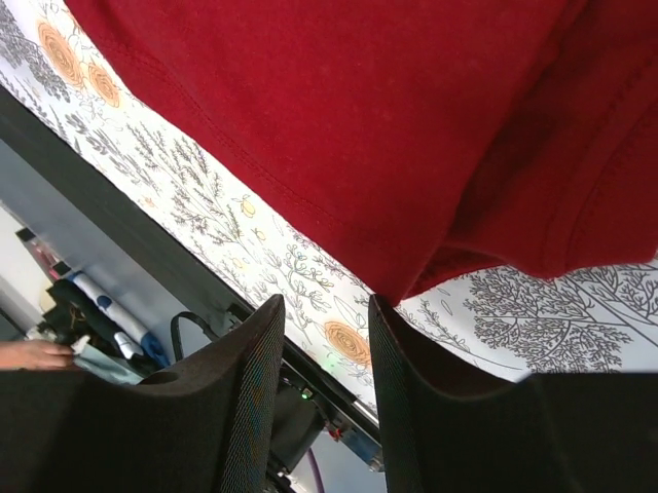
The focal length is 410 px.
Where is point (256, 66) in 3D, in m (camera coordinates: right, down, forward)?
(-0.023, -0.059, 0.127)

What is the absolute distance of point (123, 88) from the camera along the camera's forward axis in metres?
0.232

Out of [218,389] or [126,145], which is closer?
[218,389]

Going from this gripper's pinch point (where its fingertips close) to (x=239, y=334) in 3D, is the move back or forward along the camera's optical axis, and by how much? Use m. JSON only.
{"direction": "back", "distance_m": 0.045}

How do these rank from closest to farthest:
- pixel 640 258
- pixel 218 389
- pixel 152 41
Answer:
pixel 218 389
pixel 640 258
pixel 152 41

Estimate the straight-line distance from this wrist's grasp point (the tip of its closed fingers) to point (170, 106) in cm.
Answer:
10.4

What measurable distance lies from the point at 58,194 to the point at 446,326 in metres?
0.499

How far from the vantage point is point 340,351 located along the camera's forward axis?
0.911 ft

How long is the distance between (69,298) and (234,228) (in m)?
0.657

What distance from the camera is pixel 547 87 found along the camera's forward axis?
9.8 cm

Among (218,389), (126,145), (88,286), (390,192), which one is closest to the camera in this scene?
(218,389)

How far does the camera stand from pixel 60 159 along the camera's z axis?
1.290 ft

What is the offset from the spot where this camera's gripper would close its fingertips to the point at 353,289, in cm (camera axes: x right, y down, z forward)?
(1.4, 0.1, 7.0)

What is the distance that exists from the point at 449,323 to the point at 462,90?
0.117 meters

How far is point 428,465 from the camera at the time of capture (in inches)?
2.45

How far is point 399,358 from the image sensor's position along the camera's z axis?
8.8cm

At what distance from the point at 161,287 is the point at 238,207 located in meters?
0.268

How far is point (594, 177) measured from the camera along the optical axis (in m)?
0.101

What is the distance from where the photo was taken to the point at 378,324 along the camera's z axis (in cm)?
11.5

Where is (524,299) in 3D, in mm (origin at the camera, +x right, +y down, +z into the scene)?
(73, 18, 151)

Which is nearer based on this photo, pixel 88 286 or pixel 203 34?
pixel 203 34

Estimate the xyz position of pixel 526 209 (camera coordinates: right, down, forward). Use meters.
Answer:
(0.056, -0.012, 0.115)

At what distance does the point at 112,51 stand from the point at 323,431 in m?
0.339

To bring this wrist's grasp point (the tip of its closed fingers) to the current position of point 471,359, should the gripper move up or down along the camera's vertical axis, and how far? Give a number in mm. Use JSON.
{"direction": "down", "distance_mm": 33}

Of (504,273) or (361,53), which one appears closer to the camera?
(361,53)

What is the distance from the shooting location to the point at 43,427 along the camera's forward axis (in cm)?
3.1
